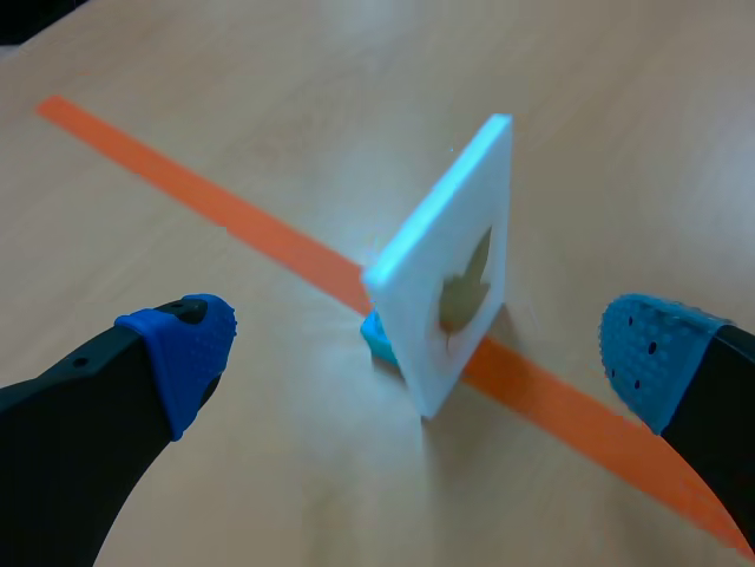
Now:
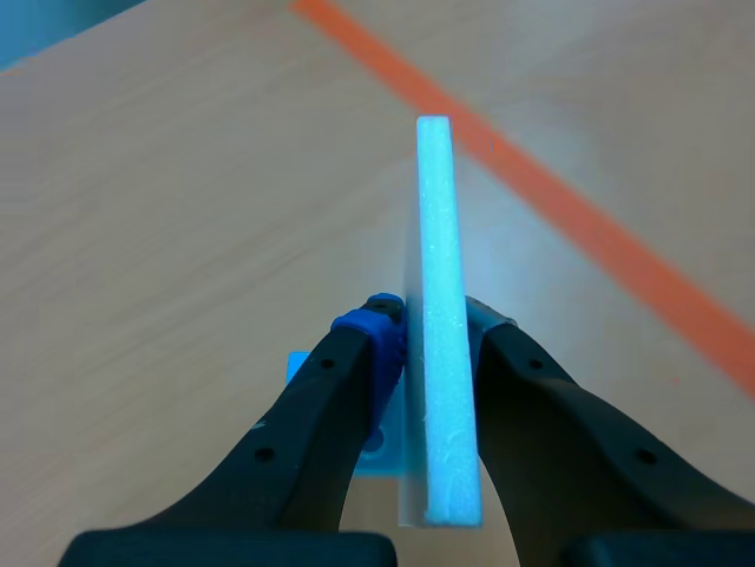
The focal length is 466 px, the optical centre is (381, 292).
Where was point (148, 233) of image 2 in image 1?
out of view
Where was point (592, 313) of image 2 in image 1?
[301, 318]
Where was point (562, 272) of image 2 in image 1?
[275, 290]
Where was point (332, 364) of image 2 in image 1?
on the gripper
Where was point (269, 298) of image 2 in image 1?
hidden
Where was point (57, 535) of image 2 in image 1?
out of view
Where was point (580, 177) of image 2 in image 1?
[285, 203]
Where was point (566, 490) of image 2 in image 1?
on the gripper
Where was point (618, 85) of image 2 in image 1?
[310, 115]
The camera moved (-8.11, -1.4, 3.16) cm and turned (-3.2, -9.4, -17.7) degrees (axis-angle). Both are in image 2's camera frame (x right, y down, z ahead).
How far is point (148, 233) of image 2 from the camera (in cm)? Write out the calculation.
In image 1: out of view, so can't triangulate
Depth ≈ 22.8 cm
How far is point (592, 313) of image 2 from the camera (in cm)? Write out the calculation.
In image 1: (301, 318)
Lens distortion: small
Corrected for the turn = (301, 318) rotated by (3.2, 9.4, 17.7) degrees = (377, 279)
Parallax in x = 377 - 592 = -215 px
Pixels from centre = 377 - 381 = -4 px
Depth = (focal length × move right - pixels from centre × move ahead) / parallax = (466 × (-8.11) - (-4) × 3.16) / (-215) = (-3779.26 - (-12.64)) / (-215) = -3766.62 / (-215) = 17.5 cm
